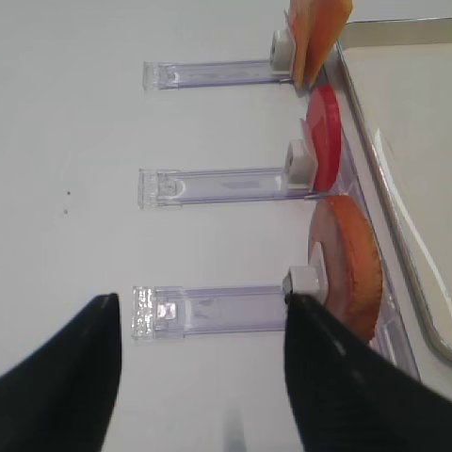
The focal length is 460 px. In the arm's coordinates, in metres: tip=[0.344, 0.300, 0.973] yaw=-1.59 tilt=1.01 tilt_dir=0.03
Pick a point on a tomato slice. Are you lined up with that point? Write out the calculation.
Tomato slice: at (323, 120)
Spot straight below the gripper: (223, 447)
Offset right in the image ~ 0.082 m
Offset up in the image ~ 0.202 m
Image right, in the arm's axes = (cos(yaw), sin(yaw)) = (cos(-1.59), sin(-1.59)) = (-0.019, -1.000)
Image up, in the arm's axes = (-sin(yaw), cos(yaw)) = (1.000, -0.019)
Move = offset right * image right + offset up * image up = 0.082 * (-0.019, -1.000) + 0.202 * (1.000, -0.019) = (0.200, -0.086) m
Goal = tip + move = (0.344, 0.300) + (0.200, -0.086) = (0.544, 0.214) m
Distance to move = sqrt(0.200**2 + (-0.086)**2) = 0.218 m
Lined up (within 0.02 m)? 0.218 >= 0.02, so no
